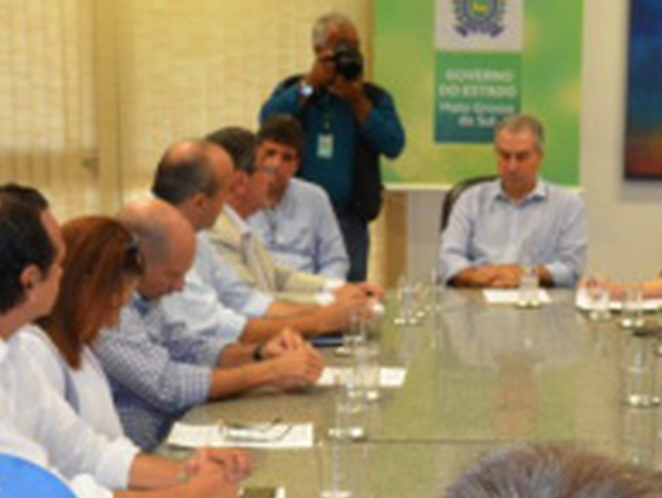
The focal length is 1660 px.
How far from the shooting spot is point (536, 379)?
429 cm

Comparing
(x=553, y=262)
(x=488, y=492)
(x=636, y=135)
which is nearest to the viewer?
(x=488, y=492)

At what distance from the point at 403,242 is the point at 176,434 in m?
5.13

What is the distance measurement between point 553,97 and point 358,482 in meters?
5.48

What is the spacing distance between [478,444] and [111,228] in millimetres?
896

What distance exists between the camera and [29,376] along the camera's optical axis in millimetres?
3210

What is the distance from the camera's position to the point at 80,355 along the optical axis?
364 cm

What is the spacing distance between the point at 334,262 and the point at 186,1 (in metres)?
2.53

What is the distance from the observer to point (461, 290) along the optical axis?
6282 millimetres

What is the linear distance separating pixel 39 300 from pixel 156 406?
119 cm

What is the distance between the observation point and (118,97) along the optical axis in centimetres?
867

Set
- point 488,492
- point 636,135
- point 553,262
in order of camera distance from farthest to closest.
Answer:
point 636,135, point 553,262, point 488,492

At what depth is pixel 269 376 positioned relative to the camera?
13.6 ft

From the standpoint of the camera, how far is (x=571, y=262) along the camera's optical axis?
653cm

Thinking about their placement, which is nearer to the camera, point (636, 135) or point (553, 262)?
point (553, 262)

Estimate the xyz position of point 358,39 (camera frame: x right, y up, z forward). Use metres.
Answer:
(0.14, 0.98, 7.93)

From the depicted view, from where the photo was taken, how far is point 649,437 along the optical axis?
11.3ft

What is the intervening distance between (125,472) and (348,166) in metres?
4.28

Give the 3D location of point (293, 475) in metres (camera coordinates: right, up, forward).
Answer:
(-0.07, -0.44, 3.26)

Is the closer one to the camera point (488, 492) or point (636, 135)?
point (488, 492)

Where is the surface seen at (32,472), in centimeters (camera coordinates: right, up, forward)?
(-22, -16, 124)

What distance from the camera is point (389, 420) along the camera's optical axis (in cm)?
377
